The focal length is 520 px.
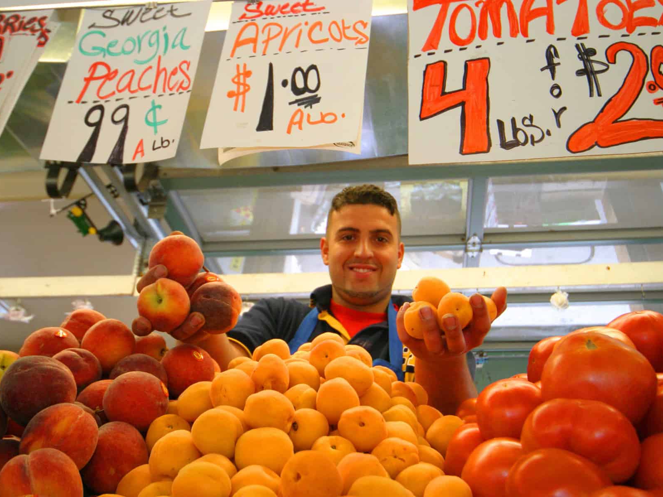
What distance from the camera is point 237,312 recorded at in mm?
1057

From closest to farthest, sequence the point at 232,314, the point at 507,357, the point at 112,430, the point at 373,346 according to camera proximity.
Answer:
the point at 112,430
the point at 232,314
the point at 373,346
the point at 507,357

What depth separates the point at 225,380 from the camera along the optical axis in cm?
85

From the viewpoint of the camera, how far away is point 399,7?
1696mm

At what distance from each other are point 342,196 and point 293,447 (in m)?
1.11

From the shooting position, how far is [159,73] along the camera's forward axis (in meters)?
1.41

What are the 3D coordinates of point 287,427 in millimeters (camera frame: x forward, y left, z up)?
(776, 65, -265)

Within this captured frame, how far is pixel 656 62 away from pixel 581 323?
258 cm

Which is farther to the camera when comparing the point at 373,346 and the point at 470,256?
the point at 470,256

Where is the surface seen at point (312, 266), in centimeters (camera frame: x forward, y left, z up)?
(334, 12, -11)

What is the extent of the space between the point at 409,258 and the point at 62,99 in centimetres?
214

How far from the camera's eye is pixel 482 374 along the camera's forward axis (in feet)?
12.7

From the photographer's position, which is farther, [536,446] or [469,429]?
[469,429]

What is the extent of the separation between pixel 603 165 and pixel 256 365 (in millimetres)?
1928

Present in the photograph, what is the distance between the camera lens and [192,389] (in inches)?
35.1

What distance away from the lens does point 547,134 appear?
108 centimetres

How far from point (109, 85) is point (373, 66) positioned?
0.89 meters

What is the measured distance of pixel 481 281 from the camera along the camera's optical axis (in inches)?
101

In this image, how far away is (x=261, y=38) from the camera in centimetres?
139

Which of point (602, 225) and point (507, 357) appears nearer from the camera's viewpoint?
point (602, 225)

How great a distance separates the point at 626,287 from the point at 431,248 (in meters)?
1.10

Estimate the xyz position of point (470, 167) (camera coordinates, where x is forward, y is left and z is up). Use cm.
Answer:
(229, -61, 36)

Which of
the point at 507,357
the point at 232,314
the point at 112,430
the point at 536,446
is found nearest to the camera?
the point at 536,446
